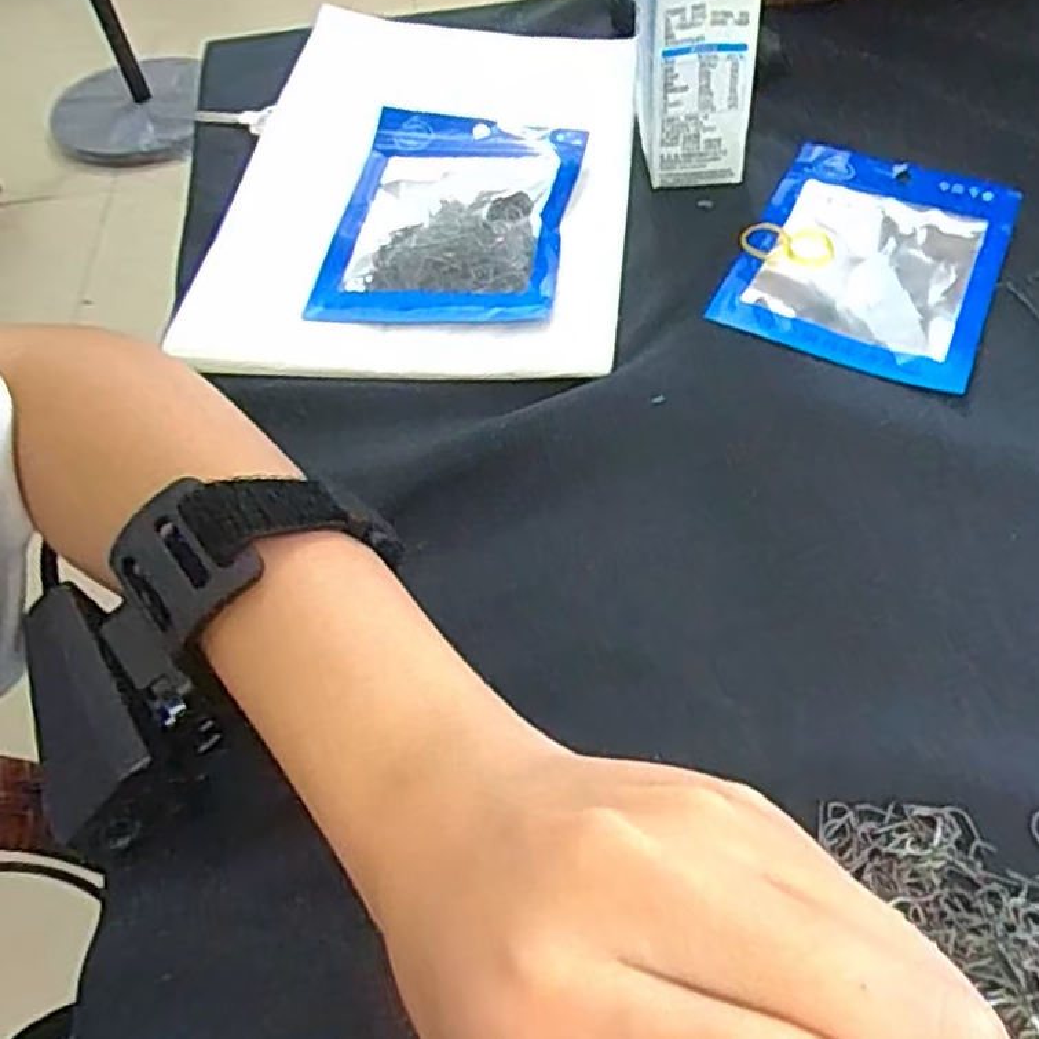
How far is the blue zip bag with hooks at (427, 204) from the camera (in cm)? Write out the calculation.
Edges: (303, 316), (586, 134)
Actual span ≈ 14.5 cm
Apparent span = √((586 - 303)² + (316 - 134)²) = 336 px
Focal length ≈ 920 px
Depth = focal length × actual span / apparent span = 920 × 14.5 / 336 = 39.7 cm
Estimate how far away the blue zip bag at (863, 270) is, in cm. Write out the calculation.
Edges: (742, 234), (990, 306)
Actual span ≈ 10.8 cm
Apparent span = √((990 - 742)² + (306 - 234)²) = 258 px
Depth = focal length × actual span / apparent span = 920 × 10.8 / 258 = 38.5 cm
